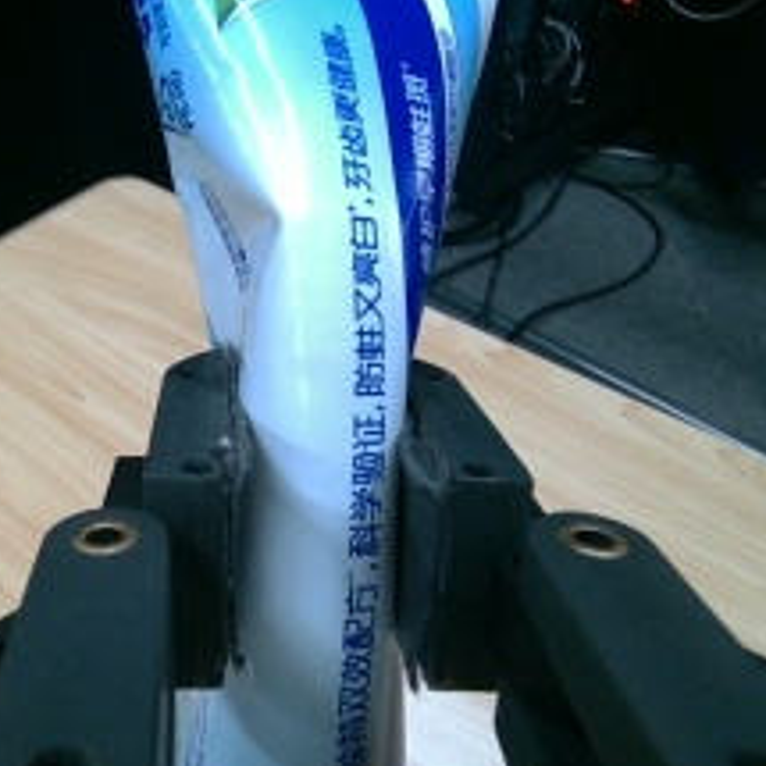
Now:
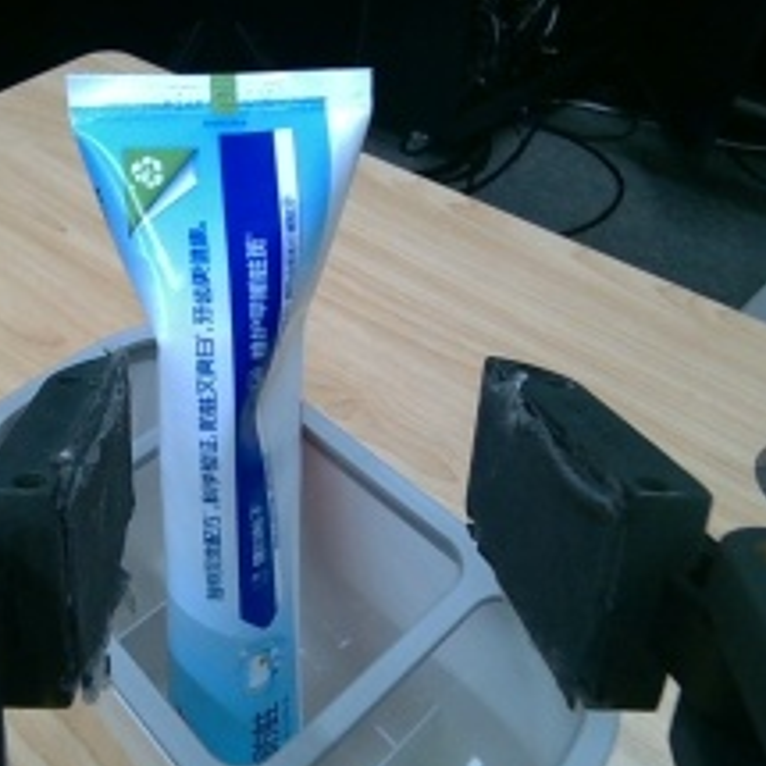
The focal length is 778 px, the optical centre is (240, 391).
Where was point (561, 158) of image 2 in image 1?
[594, 209]
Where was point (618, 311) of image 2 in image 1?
[676, 483]
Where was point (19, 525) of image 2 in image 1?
on the gripper
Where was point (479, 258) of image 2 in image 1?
[520, 418]
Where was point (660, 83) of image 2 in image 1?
[695, 131]
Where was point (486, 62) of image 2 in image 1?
[512, 118]
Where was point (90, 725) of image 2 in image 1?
out of view
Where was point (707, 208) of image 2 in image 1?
[752, 255]
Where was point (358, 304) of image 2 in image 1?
hidden
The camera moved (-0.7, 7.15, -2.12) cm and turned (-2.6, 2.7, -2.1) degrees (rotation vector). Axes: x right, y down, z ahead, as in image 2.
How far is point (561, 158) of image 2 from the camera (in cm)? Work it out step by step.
In image 1: (594, 209)
Lens distortion: small
With the camera's turn undone = (594, 209) rotated by (2.6, -2.7, 2.1) degrees = (561, 188)
Parallax in y = 188 - 158 = 30 px
Pixels from centre = 188 - 391 = -203 px
Depth = (focal length × move down - pixels from centre × move ahead) / parallax = (778 × 7.15 - (-203) × (-2.12)) / 30 = (5562.7 - 430.36) / 30 = 5132.34 / 30 = 171.1 cm
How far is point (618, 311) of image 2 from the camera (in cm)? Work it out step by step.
In image 1: (676, 483)
Lens distortion: small
With the camera's turn undone = (676, 483) rotated by (2.6, -2.7, 2.1) degrees = (624, 460)
Parallax in y = 460 - 311 = 149 px
Pixels from centre = 460 - 391 = 69 px
Depth = (focal length × move down - pixels from centre × move ahead) / parallax = (778 × 7.15 - 69 × (-2.12)) / 149 = (5562.7 - (-146.28)) / 149 = 5708.98 / 149 = 38.3 cm
